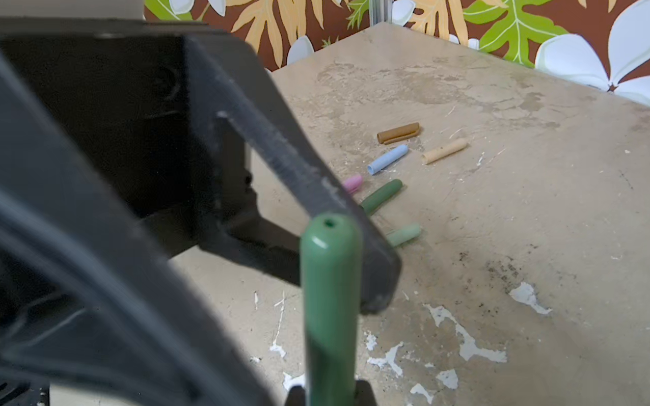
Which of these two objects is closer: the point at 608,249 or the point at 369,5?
the point at 608,249

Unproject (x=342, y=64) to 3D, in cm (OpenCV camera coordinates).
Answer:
(3.2, -24.0, 64.6)

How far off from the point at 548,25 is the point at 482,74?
0.369ft

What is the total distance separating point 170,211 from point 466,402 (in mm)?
240

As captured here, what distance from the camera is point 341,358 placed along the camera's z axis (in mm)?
65

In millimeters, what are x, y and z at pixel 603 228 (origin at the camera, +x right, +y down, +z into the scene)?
(260, 23, 325)

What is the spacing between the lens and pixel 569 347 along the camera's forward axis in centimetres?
25.9

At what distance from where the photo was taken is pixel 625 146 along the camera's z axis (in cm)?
39.2

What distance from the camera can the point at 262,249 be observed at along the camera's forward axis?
105 millimetres

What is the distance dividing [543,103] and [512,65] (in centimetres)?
10.9

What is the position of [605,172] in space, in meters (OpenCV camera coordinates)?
(0.297, -0.029, 0.370)

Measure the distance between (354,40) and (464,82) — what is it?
270 millimetres

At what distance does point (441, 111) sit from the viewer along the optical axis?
494 millimetres

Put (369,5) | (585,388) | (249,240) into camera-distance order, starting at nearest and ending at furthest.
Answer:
1. (249,240)
2. (585,388)
3. (369,5)

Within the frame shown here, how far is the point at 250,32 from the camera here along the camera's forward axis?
2.171 ft

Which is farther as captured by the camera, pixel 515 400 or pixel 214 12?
pixel 214 12

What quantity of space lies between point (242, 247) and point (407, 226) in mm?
271

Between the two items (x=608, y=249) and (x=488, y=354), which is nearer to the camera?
(x=488, y=354)

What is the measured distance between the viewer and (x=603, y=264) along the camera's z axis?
0.301 m

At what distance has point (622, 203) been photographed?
34.1 cm

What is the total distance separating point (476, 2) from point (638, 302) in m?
0.521

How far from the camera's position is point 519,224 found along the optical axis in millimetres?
342

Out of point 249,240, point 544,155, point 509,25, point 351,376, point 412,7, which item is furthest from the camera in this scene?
point 412,7
